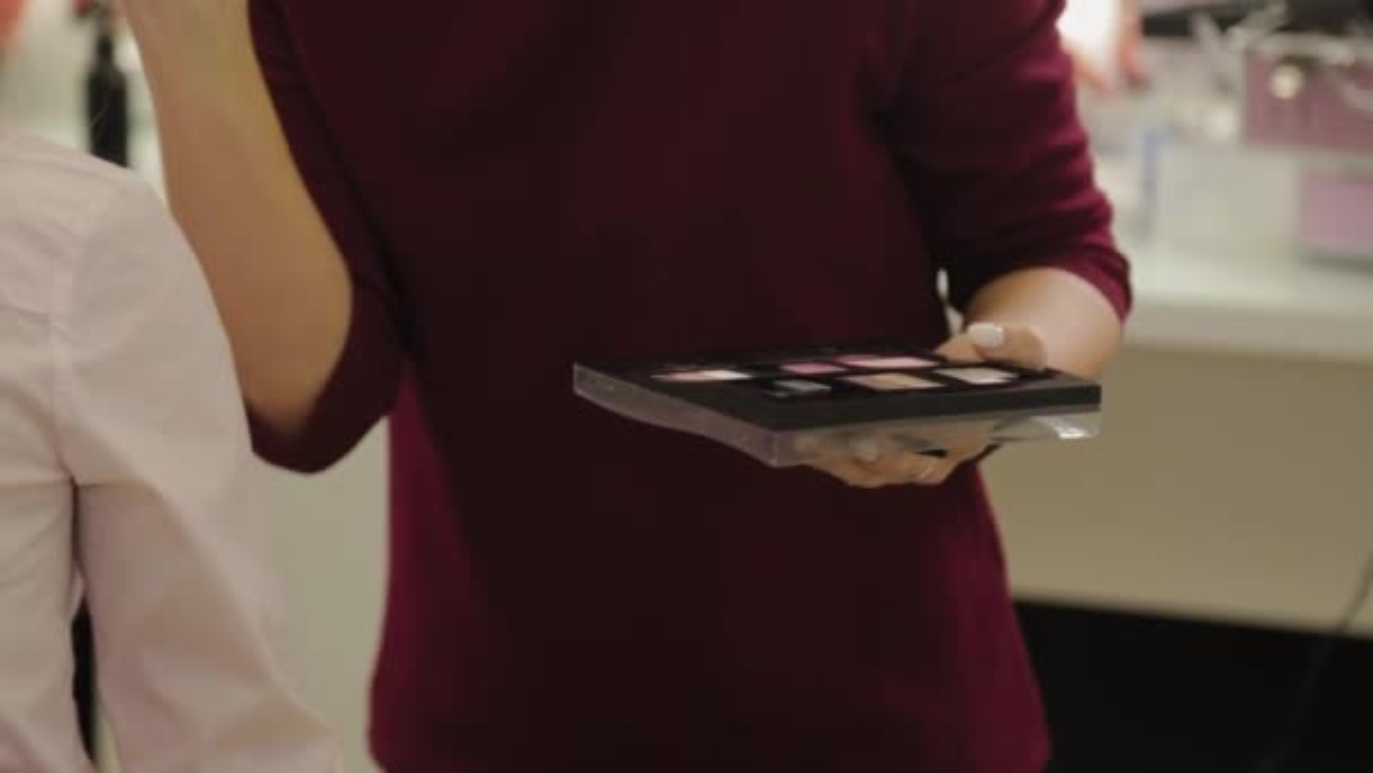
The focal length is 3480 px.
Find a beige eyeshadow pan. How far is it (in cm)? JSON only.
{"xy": [893, 383], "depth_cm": 156.5}
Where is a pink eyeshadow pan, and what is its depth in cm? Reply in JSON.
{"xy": [886, 362], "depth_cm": 162.2}
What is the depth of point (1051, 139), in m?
1.739
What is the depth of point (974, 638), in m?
1.785
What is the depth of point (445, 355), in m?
1.722
